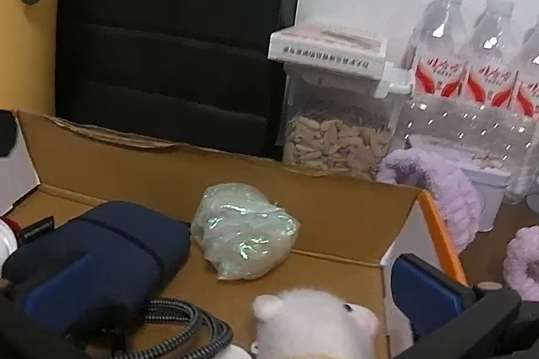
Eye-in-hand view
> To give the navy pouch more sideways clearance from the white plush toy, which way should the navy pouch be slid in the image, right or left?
left
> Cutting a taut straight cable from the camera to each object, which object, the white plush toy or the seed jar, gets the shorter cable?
the white plush toy
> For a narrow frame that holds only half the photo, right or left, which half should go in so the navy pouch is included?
left
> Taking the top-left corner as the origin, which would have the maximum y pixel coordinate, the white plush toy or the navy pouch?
the white plush toy
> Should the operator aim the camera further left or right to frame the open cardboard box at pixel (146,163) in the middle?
left
